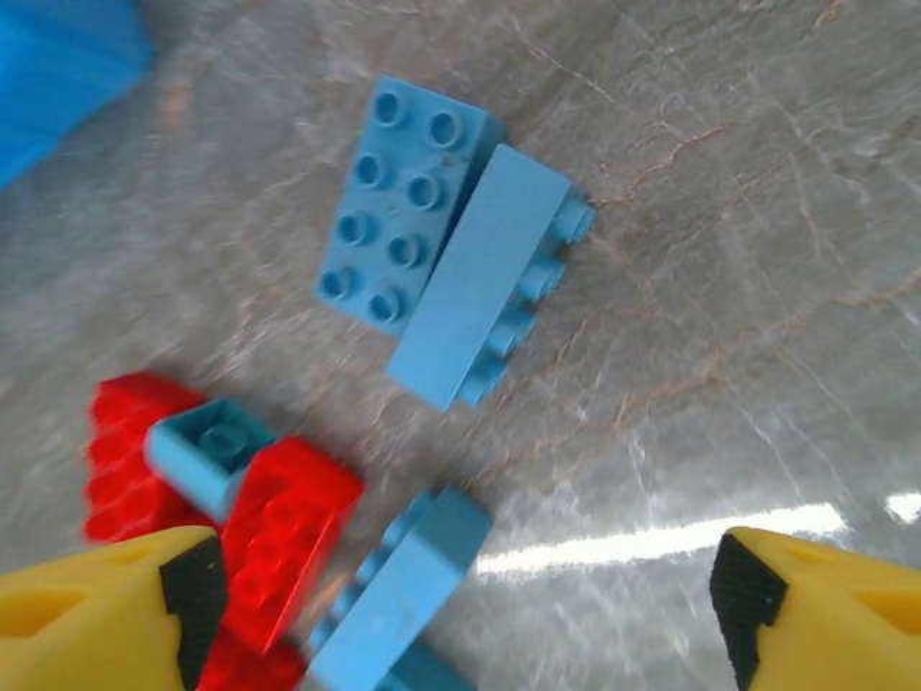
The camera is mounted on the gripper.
**Suppose a bug flipped the camera feed horizontally. Would the longer brick at (490, 275) then show up to the right or left of the red brick at (289, 534)?**
left

**As the wrist camera sees it, which direction, left or right, takes the gripper away from contact with the red brick at (289, 534)?**
right

